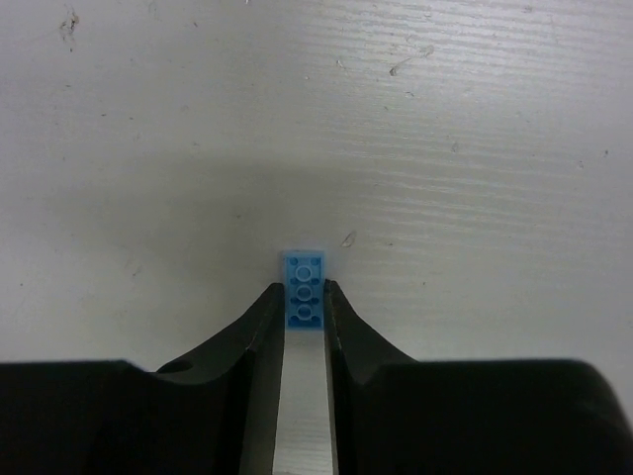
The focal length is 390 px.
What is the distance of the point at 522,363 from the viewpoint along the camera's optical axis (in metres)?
0.03

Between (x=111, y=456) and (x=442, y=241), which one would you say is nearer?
(x=111, y=456)

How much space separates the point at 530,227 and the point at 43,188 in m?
0.18

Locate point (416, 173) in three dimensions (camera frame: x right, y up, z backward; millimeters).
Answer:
(35, 24, -138)

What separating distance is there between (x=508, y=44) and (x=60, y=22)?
0.15 m

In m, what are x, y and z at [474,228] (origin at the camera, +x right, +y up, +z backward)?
(0.057, 0.004, -0.143)

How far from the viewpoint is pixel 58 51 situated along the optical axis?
132 mm

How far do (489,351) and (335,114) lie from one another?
4.39 inches

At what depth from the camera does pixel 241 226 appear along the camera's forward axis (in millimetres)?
147

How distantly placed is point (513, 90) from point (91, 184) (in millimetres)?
153

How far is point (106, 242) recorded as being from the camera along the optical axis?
151mm

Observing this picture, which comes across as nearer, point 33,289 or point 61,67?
point 61,67

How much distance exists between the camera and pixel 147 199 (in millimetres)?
145

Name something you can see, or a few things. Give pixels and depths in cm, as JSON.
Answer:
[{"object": "pale blue lego", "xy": [305, 287], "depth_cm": 14.8}]

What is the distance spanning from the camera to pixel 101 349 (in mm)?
165

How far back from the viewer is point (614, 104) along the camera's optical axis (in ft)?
0.42

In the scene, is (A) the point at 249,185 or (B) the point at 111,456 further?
(A) the point at 249,185

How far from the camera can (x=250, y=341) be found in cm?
8.9
